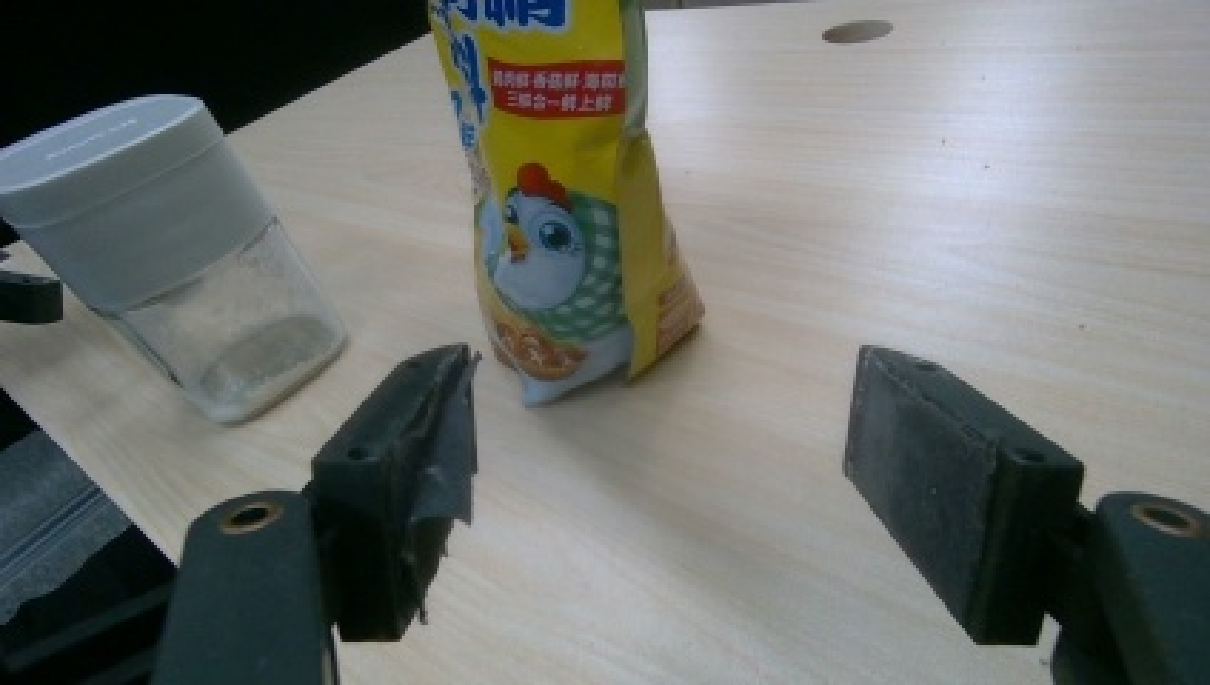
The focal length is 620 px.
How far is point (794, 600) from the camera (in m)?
0.163
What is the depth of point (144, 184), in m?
0.196
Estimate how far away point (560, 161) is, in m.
0.154
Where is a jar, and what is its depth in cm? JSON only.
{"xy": [178, 249], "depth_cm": 20.6}
